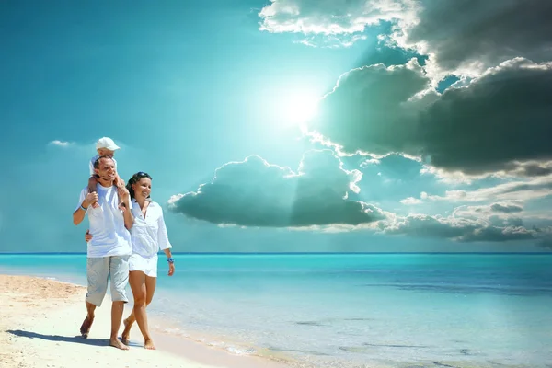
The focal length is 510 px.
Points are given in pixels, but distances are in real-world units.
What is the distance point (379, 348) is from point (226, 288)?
40.4ft

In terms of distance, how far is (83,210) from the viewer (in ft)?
15.8

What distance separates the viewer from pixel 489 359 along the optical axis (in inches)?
279

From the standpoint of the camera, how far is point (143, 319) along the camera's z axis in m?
5.24

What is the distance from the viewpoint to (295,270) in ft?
140

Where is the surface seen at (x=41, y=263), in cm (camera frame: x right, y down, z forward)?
(-2469, 839, 5328)

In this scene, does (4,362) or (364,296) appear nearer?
(4,362)

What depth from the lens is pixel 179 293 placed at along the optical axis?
1552cm

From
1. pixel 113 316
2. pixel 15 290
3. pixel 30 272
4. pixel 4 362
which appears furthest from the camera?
pixel 30 272

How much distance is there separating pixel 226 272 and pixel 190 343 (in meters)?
29.1

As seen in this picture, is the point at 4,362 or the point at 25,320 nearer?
the point at 4,362

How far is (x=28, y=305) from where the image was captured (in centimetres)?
855

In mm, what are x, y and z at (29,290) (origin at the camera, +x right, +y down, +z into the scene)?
(-6096, 2632, 12516)

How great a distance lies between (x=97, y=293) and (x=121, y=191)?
1083 millimetres

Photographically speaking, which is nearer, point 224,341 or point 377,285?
point 224,341

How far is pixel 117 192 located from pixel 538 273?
36890 mm

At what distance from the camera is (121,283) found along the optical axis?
196 inches

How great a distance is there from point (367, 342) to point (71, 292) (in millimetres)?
8442

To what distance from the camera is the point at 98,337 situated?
5770 millimetres

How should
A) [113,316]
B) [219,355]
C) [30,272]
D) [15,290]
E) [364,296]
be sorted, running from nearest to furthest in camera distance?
[113,316]
[219,355]
[15,290]
[364,296]
[30,272]

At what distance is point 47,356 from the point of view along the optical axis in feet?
14.7

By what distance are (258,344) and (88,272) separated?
3.18 metres

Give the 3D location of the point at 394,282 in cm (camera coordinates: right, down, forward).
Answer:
(566, 473, 2419)
